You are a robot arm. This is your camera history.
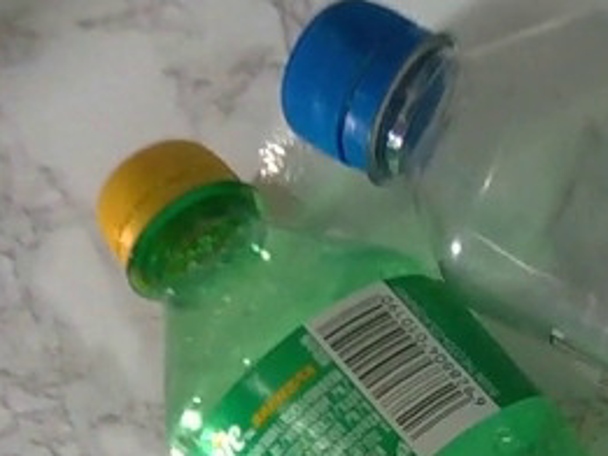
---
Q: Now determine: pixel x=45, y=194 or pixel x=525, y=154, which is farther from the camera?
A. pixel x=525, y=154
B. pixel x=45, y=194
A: B
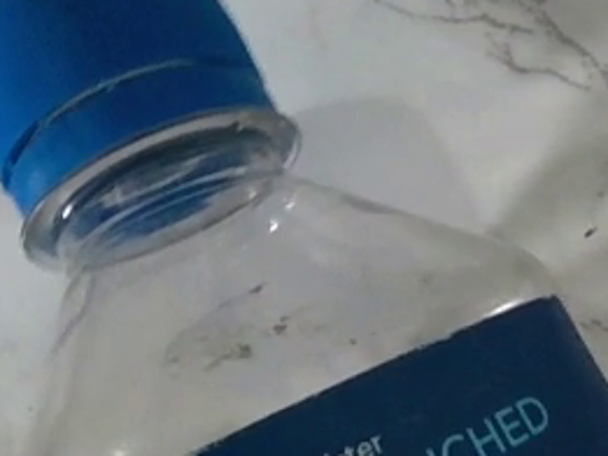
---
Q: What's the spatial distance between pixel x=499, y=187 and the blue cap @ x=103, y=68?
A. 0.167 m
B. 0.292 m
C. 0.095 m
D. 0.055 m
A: D
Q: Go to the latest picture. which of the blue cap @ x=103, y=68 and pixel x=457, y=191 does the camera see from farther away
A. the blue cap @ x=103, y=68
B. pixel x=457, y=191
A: B
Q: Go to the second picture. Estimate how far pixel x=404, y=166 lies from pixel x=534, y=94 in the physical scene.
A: 0.020 m
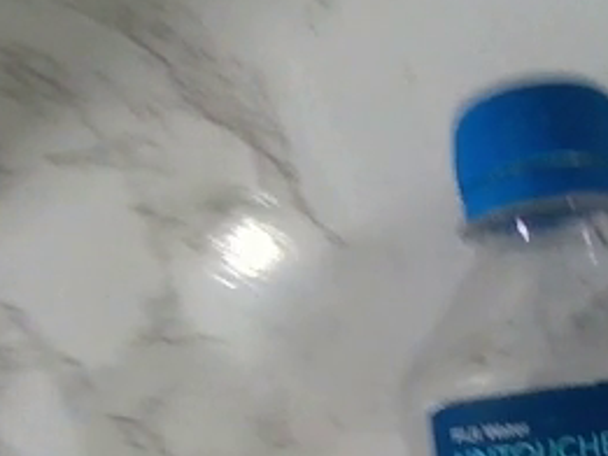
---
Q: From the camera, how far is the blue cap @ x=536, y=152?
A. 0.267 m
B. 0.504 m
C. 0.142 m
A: C
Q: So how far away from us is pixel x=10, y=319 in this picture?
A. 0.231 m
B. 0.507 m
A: A
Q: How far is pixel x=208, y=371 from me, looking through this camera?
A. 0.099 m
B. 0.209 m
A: B
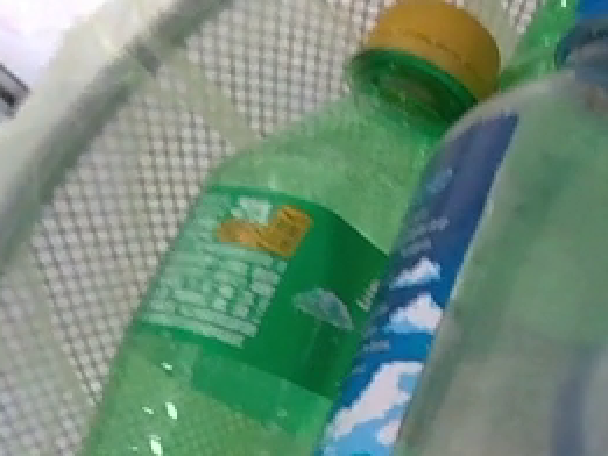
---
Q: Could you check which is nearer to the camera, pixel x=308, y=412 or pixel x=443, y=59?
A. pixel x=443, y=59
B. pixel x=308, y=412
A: B
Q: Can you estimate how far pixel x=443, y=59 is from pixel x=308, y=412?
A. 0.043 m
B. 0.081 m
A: B
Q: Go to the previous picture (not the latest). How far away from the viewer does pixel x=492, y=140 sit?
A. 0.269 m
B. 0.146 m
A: B
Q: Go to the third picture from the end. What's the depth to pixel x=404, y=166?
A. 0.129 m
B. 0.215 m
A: A
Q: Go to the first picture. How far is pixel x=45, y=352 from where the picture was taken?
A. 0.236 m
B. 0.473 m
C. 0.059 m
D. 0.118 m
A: A
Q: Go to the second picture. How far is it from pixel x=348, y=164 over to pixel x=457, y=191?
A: 0.016 m
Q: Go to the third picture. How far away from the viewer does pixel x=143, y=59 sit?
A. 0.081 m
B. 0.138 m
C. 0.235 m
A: C
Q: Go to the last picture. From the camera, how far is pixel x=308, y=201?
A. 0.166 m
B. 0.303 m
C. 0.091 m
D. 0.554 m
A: A
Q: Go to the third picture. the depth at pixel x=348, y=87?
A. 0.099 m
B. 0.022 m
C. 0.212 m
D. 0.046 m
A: C
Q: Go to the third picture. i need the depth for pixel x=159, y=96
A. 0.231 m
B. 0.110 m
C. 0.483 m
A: A
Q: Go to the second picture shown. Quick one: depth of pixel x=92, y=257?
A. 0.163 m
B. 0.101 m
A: B
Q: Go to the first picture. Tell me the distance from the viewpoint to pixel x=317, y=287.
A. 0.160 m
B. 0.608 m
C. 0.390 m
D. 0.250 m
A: A
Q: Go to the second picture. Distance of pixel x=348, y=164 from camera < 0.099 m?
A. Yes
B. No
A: B
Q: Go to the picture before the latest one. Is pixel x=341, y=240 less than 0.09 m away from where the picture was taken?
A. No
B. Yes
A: A
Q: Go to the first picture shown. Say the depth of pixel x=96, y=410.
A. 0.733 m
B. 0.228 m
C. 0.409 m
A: B
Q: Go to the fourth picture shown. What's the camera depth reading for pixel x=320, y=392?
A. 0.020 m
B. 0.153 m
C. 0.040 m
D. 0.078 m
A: B
